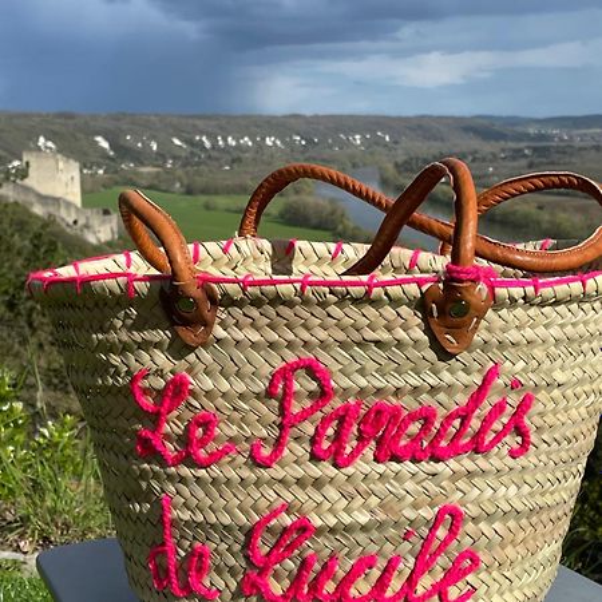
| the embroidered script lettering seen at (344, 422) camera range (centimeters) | 99.3 |
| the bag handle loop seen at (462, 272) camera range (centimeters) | 96.3 |
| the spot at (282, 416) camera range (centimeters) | 99.3 |
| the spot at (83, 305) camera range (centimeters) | 102.5 |
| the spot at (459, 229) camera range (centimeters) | 97.4 |
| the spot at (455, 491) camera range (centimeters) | 101.7 |
